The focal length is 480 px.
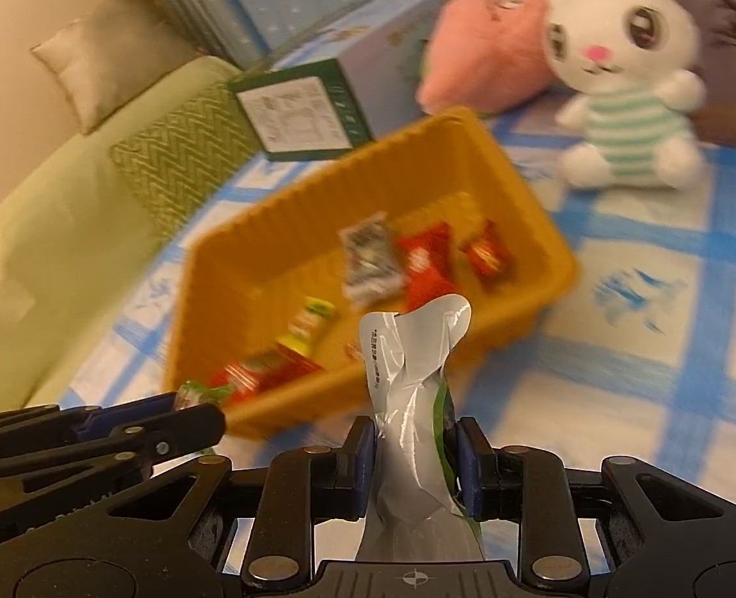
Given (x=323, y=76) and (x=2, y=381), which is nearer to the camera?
(x=323, y=76)

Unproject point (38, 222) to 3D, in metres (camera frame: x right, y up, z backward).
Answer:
(-0.940, 0.220, -1.126)

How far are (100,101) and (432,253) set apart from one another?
1.32 metres

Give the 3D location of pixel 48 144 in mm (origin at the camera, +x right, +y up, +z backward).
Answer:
(-1020, 487, -1224)

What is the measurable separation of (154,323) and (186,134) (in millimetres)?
860

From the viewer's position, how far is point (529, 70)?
0.41 metres

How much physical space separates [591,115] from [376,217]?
18.9 cm

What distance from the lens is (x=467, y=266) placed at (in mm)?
341

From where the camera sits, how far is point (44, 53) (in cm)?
115.4

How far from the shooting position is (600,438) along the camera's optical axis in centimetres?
22.7

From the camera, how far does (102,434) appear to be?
0.19 metres

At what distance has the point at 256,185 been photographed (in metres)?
0.60

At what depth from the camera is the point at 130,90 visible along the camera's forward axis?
1227mm

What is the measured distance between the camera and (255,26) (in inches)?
47.89

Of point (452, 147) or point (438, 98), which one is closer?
point (452, 147)

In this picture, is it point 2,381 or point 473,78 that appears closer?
point 473,78

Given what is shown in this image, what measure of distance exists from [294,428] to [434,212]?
0.21 metres

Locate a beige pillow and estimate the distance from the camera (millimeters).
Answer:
(106, 48), 1178 millimeters
